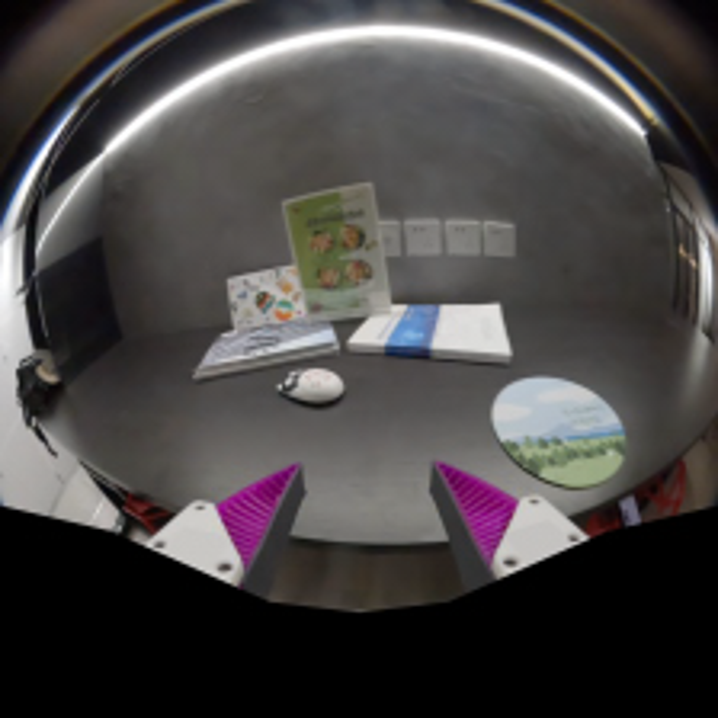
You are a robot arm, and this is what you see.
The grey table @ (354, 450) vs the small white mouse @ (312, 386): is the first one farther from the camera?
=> No.
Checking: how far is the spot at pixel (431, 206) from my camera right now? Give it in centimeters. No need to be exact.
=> 60 cm.
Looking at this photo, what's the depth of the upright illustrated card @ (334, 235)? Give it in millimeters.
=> 591 mm.
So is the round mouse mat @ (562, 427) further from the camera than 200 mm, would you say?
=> Yes.
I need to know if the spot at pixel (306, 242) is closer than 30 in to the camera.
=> Yes.
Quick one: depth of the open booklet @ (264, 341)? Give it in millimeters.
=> 601 mm.
